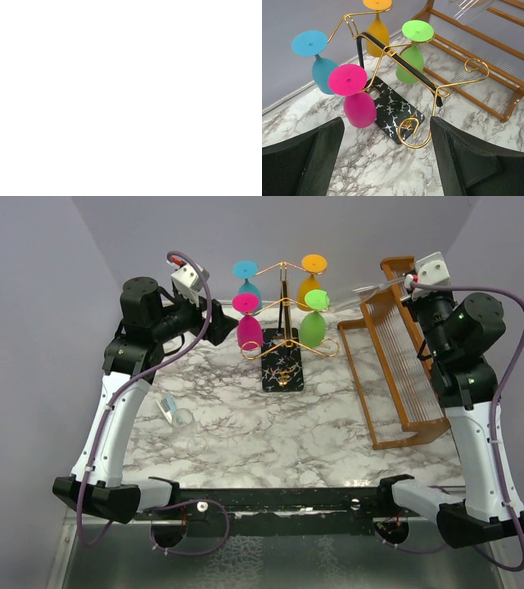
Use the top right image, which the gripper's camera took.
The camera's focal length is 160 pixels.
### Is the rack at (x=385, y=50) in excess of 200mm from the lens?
Yes

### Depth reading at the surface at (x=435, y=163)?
512mm

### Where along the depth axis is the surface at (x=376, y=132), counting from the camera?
552mm

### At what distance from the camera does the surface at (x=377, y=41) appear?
370mm

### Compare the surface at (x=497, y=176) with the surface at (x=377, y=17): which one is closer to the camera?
The surface at (x=497, y=176)

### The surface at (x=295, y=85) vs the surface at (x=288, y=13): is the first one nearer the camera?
No

